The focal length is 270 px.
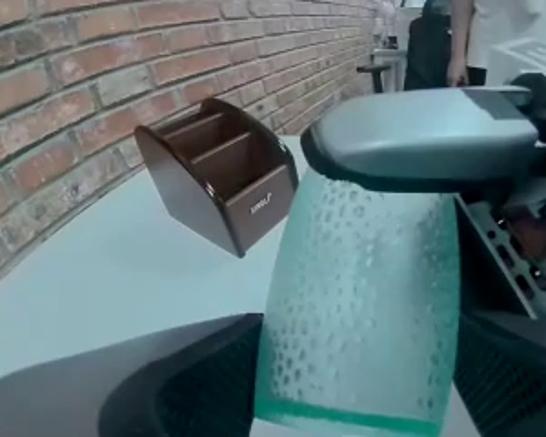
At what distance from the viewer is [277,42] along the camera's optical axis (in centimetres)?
79.3

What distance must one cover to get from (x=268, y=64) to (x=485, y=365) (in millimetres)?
890

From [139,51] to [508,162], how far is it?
601 mm

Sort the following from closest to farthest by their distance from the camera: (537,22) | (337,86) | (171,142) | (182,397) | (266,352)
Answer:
(182,397) < (266,352) < (171,142) < (537,22) < (337,86)

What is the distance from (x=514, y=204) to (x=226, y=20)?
750mm

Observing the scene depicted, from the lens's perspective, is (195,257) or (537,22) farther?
(537,22)

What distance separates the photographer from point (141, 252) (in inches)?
12.88

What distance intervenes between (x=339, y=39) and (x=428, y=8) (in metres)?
0.59

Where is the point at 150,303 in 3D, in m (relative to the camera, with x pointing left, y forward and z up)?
(0.117, 0.262, -0.079)

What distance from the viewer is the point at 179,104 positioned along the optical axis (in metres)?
0.57

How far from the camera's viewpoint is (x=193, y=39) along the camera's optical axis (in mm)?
554

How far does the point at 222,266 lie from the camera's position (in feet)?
0.91

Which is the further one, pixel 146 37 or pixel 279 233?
pixel 146 37

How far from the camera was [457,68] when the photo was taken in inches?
25.71

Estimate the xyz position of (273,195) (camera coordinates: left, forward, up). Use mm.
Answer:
(0, 290, 24)

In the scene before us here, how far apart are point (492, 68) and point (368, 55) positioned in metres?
1.86

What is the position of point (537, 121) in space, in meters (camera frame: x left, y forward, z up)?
(-0.112, 0.076, 0.041)

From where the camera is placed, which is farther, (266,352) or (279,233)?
(279,233)

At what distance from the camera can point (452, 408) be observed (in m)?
0.12

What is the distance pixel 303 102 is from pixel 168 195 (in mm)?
808

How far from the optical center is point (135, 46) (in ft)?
1.50

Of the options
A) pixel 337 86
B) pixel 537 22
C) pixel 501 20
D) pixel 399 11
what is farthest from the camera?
pixel 399 11

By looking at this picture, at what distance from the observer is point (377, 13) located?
1.56m
